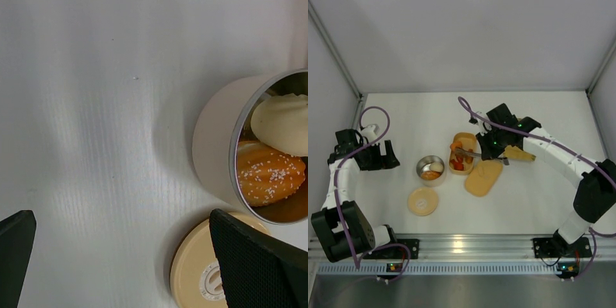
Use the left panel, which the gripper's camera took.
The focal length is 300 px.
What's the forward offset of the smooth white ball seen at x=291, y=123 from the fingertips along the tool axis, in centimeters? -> 9.8 cm from the fingertips.
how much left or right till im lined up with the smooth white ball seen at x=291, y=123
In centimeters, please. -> 12.9 cm right or so.
